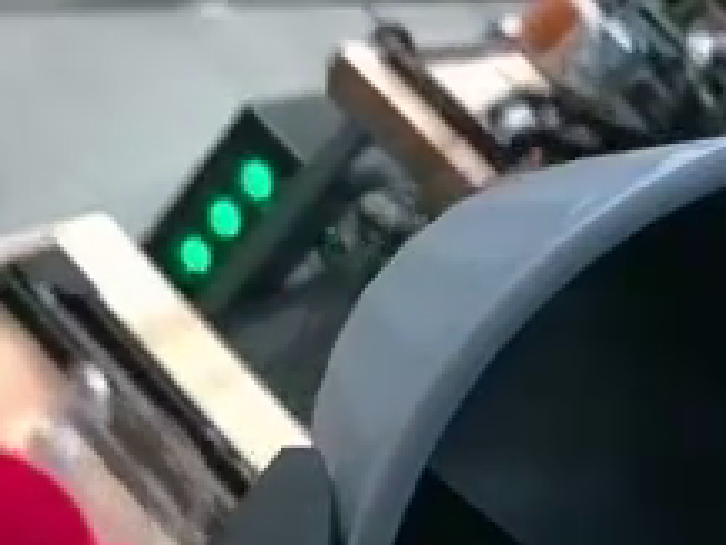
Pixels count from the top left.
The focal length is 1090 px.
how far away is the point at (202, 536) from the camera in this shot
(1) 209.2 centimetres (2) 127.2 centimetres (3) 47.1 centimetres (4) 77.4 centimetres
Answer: (4)
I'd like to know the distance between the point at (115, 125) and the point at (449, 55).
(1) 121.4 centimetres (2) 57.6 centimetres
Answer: (1)
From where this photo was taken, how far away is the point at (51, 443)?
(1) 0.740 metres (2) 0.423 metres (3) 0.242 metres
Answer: (1)
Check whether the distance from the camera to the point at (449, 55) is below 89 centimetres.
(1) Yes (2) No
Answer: (2)
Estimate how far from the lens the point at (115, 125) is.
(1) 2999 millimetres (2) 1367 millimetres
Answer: (1)
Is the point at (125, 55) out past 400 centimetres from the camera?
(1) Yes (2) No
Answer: (2)
